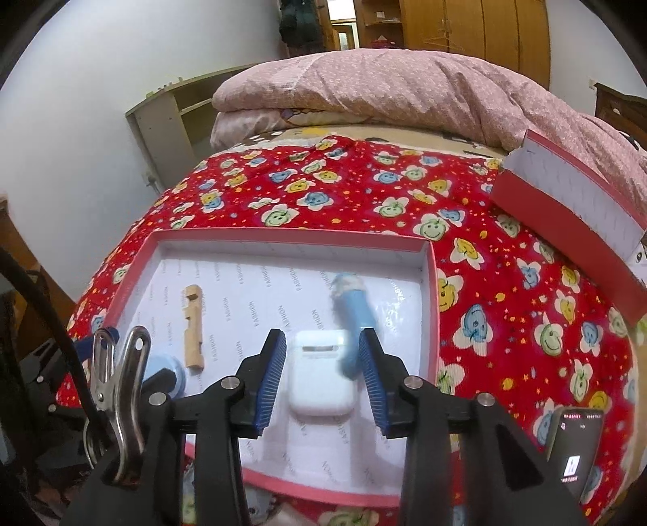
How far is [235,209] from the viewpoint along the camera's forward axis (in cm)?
29.9

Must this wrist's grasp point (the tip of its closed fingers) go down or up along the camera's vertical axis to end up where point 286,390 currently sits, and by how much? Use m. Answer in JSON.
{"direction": "down", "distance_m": 0.044}

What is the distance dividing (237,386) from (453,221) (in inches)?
10.18

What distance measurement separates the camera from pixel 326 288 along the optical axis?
195 mm

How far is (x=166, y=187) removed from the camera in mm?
1277

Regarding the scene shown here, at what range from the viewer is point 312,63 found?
534 mm

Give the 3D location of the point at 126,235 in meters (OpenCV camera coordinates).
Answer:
(-0.361, -0.067, 0.348)

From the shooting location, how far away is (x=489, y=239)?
208 mm

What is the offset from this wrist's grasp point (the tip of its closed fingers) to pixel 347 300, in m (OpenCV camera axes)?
(0.015, -0.017, 0.034)

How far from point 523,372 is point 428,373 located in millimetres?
86

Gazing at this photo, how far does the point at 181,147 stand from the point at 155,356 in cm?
129.1

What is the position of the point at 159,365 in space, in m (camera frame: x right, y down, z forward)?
(-0.133, 0.076, 0.159)

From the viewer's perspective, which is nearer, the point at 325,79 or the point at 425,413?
the point at 425,413

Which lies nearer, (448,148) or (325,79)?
(448,148)

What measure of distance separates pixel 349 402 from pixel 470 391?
84 mm

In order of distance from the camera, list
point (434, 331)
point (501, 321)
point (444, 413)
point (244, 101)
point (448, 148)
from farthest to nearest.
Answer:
point (244, 101) → point (448, 148) → point (501, 321) → point (434, 331) → point (444, 413)

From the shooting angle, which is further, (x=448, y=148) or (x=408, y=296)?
(x=448, y=148)

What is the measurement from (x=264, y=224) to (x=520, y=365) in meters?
0.270

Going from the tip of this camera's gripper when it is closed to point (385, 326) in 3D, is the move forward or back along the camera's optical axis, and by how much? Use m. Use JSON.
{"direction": "forward", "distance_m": 0.041}

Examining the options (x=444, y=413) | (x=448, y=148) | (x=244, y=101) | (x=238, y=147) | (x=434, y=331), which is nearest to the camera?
(x=444, y=413)

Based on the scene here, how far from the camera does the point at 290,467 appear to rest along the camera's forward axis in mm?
125

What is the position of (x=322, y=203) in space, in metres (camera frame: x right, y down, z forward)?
(-0.002, -0.079, 0.279)

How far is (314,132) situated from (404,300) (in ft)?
1.627

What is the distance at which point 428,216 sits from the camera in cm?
23.5

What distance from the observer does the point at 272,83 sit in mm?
516

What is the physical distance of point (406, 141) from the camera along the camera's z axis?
447mm

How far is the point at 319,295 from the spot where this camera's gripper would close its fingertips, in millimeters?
65
